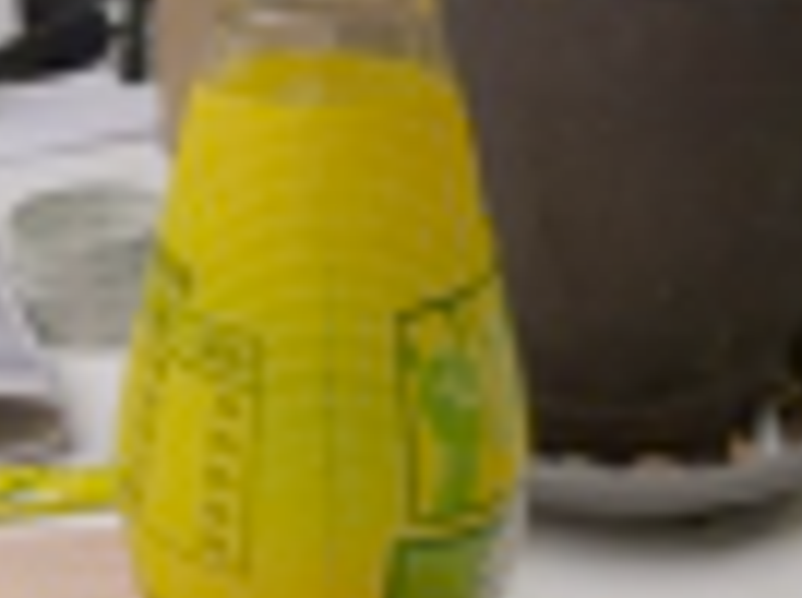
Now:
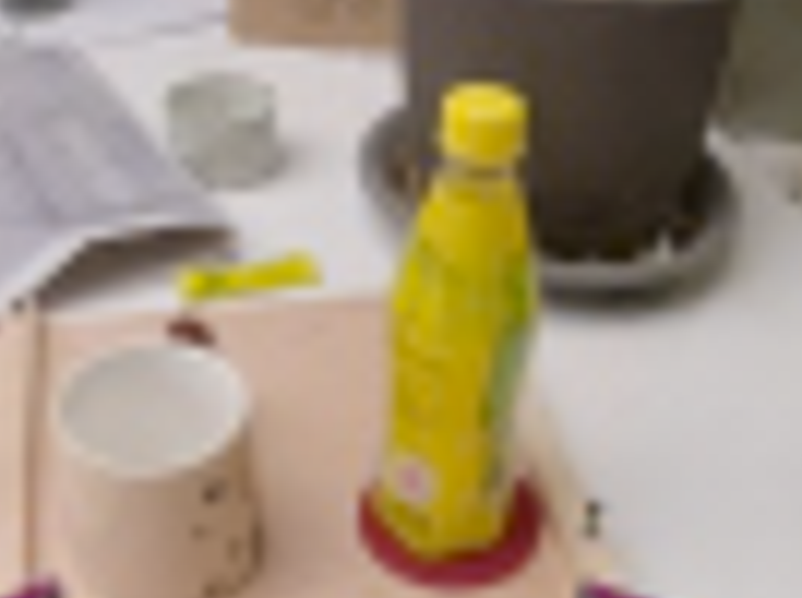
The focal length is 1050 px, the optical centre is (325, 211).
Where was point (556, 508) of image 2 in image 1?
out of view
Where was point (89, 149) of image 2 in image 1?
out of view
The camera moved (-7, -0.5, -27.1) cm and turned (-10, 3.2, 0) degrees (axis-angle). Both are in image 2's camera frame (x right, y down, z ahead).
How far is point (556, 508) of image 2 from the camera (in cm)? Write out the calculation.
Match in image 1: out of view, so can't triangulate
Depth ≈ 49.1 cm
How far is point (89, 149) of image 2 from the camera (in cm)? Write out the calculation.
Match in image 1: out of view, so can't triangulate
Depth ≈ 77.8 cm
